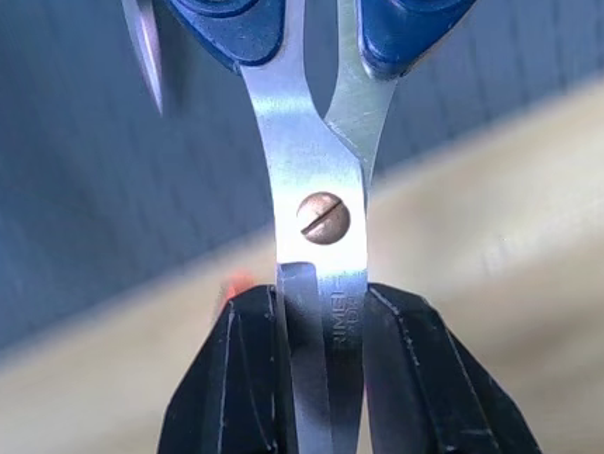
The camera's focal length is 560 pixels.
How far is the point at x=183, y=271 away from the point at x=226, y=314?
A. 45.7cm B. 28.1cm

B

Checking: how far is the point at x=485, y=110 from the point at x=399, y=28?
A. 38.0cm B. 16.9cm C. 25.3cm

C

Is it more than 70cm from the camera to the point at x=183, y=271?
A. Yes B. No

B

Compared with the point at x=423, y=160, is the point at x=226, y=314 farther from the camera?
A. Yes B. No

B

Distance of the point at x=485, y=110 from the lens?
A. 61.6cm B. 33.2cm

B

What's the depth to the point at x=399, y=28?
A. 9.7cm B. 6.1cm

A

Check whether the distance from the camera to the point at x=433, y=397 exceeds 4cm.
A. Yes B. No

A

